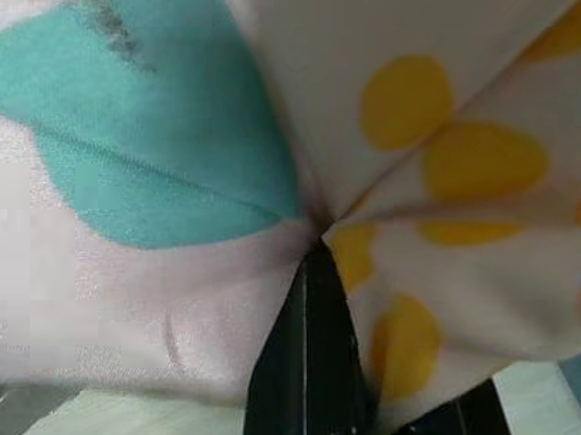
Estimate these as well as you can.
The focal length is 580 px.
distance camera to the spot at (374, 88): 7.8 centimeters.
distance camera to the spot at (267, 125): 9.1 centimeters.
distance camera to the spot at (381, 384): 7.0 centimeters.
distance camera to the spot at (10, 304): 9.6 centimeters.
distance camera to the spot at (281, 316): 7.7 centimeters.
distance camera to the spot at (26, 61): 8.2 centimeters.
